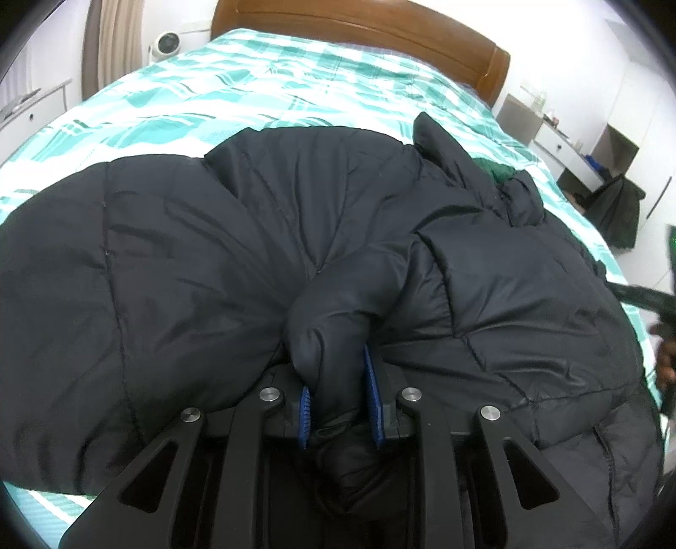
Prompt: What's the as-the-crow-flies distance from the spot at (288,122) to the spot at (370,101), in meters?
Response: 0.392 meters.

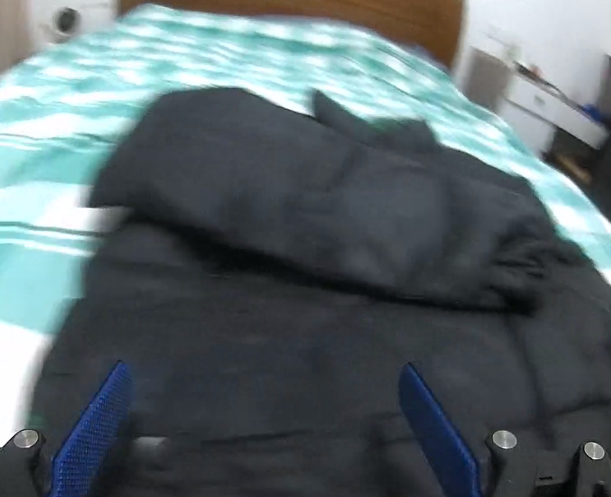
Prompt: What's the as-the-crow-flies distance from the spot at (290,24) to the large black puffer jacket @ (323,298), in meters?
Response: 1.507 meters.

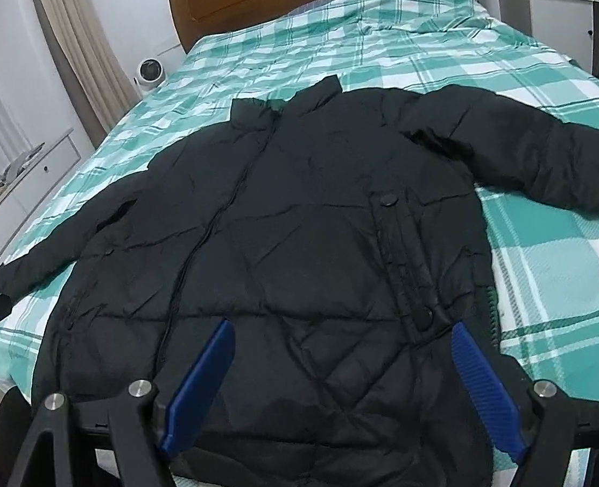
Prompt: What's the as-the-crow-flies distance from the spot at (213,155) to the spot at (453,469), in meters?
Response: 0.497 meters.

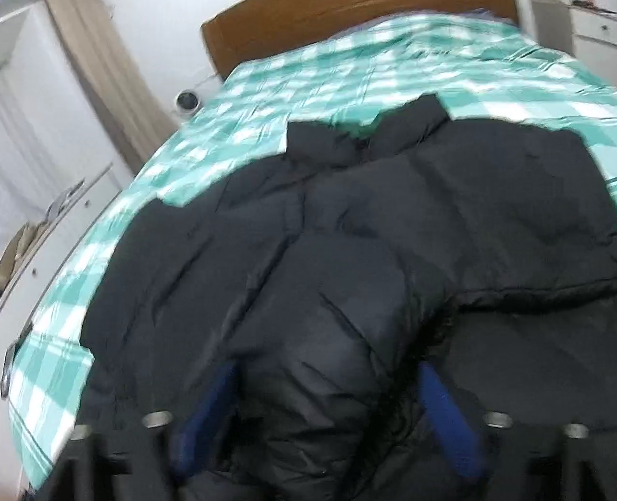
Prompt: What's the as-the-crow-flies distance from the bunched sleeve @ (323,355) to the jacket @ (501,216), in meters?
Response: 0.153 meters.

